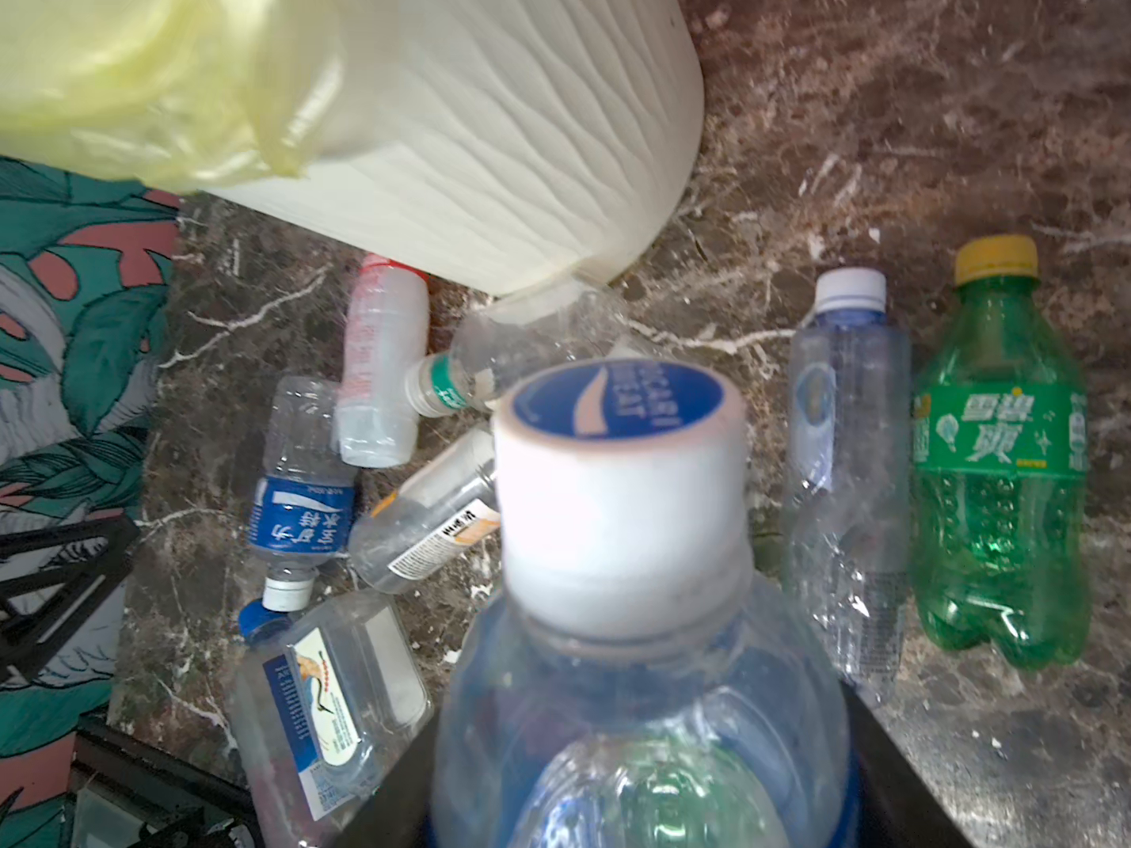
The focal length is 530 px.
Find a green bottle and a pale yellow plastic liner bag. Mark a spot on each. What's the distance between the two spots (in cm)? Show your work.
Green bottle: at (998, 427), depth ~ 20.2 cm
Pale yellow plastic liner bag: at (111, 44), depth ~ 12.9 cm
Offset in the image plane ~ 27.9 cm
Depth offset = 20.2 - 12.9 = 7.3 cm
Total distance = sqrt(offset in the image plane**2 + depth offset**2) = sqrt(27.9**2 + 7.3**2) = 28.8 cm
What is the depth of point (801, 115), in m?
0.32
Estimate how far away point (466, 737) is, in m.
0.07
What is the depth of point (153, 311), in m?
0.62
